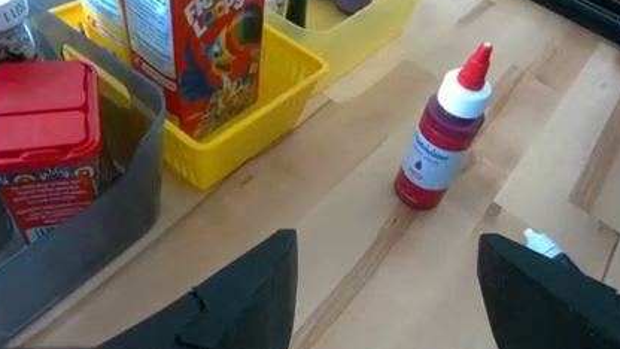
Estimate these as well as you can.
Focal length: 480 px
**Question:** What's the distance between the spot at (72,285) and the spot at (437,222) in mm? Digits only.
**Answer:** 214

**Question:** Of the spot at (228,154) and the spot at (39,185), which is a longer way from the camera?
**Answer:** spot at (228,154)

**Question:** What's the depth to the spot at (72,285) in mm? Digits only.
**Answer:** 250

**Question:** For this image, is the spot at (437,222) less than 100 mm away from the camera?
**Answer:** no

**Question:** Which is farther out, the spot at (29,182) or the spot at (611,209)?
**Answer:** spot at (611,209)

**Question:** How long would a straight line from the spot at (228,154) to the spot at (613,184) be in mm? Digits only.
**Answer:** 296

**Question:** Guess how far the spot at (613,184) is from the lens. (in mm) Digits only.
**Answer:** 362

